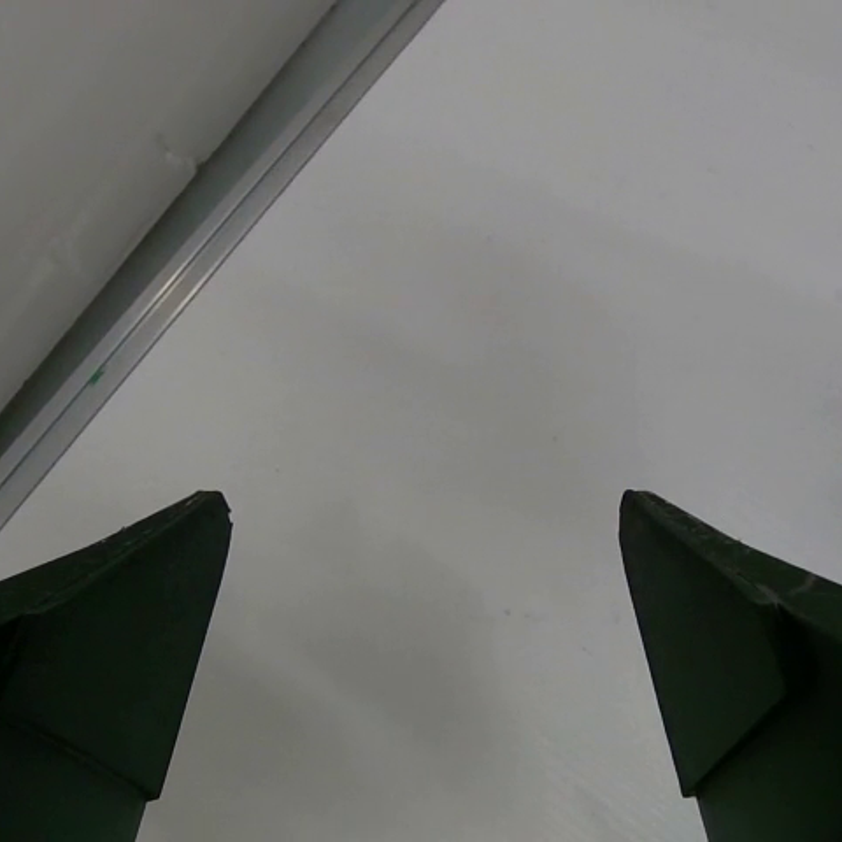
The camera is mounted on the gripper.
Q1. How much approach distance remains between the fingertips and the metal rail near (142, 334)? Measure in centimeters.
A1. 16.1 centimeters

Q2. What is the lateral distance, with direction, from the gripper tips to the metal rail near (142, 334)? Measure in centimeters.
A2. left: 13.9 centimeters

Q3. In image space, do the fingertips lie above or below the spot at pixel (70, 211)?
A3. below

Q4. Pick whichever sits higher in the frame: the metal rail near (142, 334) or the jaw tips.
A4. the metal rail near (142, 334)

